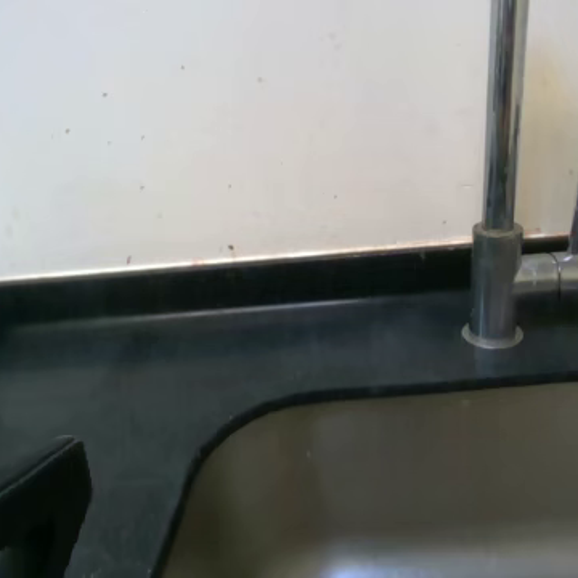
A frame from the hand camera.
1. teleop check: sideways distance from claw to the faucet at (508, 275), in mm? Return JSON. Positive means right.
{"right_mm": 121}
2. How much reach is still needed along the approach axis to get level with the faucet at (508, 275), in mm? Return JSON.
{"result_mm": 290}
